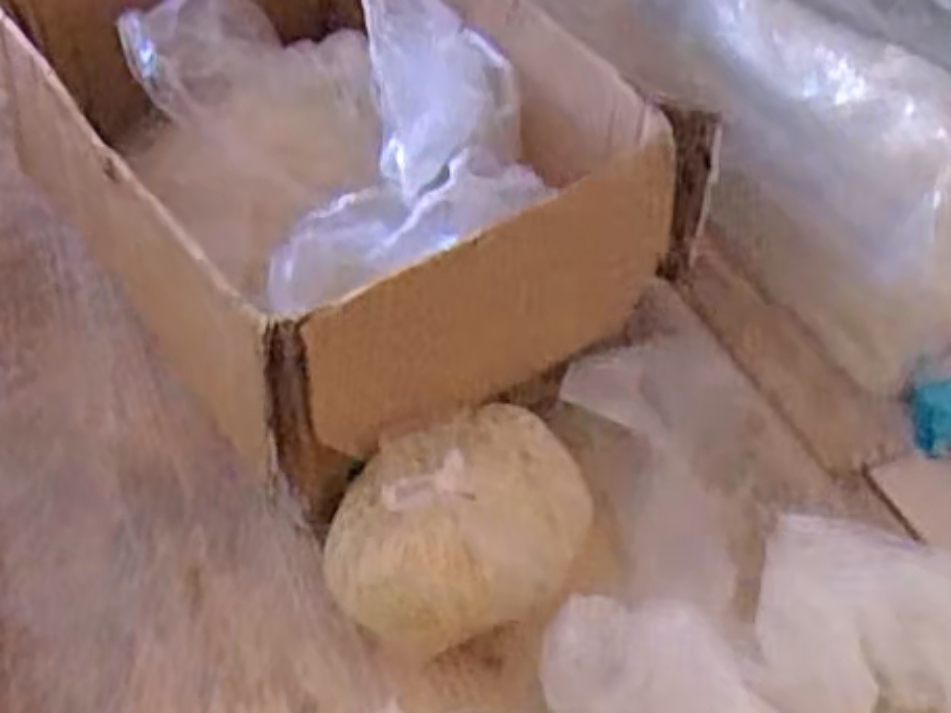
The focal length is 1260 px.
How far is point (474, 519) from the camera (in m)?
0.784
